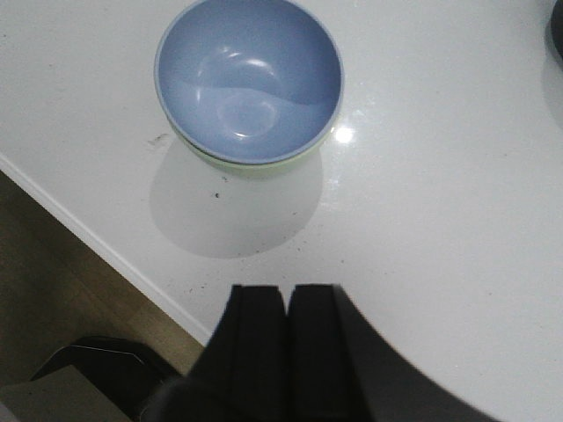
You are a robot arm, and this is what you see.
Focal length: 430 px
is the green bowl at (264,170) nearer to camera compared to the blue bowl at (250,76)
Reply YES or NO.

YES

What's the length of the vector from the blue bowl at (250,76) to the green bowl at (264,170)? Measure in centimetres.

Best guess: 9.9 centimetres.

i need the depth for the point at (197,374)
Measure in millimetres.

Somewhere near 82 millimetres.

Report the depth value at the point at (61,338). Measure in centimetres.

It's roughly 99.0 centimetres from the lens.

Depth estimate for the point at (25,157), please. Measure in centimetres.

That's 36.6 centimetres.

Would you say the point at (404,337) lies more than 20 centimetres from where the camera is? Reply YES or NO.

YES

